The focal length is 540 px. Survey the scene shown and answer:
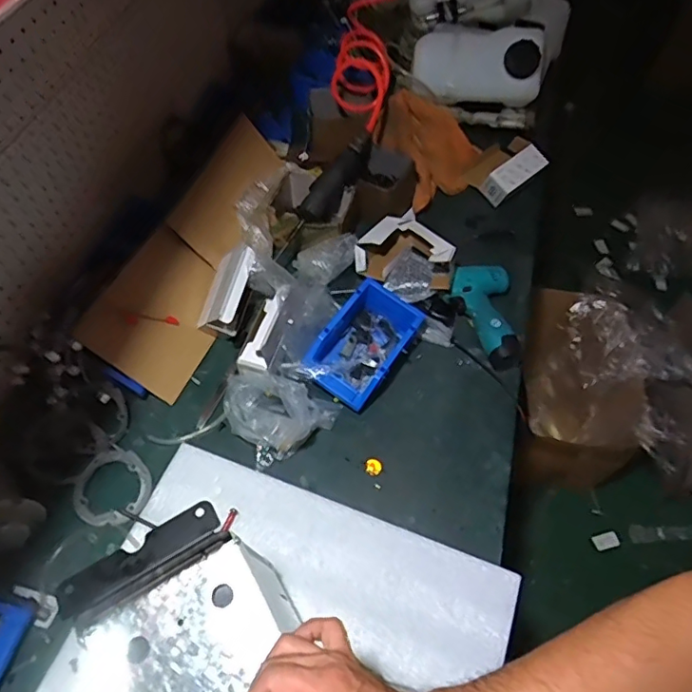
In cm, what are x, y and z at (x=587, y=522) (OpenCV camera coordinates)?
(65.1, 47.5, 146.0)

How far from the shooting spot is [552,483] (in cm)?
146.6

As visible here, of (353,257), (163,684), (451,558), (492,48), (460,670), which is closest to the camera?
(163,684)

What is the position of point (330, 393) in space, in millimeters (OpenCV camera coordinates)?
(-24, 73, 847)

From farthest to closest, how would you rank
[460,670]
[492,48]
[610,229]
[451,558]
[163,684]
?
[610,229] > [492,48] > [451,558] > [460,670] > [163,684]

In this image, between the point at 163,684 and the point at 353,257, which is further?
the point at 353,257

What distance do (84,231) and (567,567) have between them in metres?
1.374

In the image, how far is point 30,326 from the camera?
0.816m

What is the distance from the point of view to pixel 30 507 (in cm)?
71.0

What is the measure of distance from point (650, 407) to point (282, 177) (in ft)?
3.185

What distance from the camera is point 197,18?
1.056 m

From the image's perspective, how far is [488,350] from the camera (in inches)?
34.73

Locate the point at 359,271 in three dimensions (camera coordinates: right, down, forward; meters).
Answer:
(0.024, -0.130, 0.947)

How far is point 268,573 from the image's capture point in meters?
0.656

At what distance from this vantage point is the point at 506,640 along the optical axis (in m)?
0.660

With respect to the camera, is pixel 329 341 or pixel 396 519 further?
pixel 329 341

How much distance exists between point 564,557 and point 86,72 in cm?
149.8

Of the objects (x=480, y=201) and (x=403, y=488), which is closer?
(x=403, y=488)

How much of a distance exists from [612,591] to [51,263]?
1.484 m

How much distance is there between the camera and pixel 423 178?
3.555 ft

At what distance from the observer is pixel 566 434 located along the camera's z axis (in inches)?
62.10

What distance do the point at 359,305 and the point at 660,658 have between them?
0.638 meters

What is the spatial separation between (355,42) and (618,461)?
109.4cm
